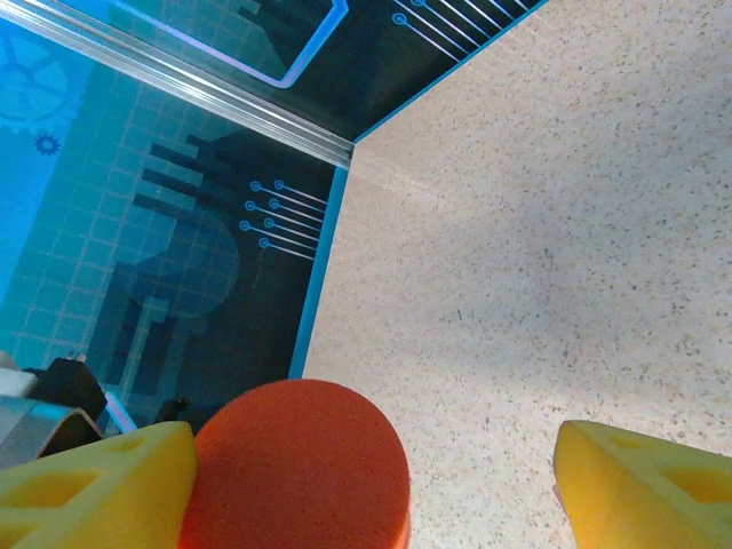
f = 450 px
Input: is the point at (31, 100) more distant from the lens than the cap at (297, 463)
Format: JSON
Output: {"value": true}
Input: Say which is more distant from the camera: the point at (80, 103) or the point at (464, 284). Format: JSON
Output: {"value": "point at (80, 103)"}
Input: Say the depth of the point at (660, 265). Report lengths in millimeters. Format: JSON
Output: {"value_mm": 272}
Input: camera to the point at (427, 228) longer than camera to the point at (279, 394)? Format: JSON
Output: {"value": true}
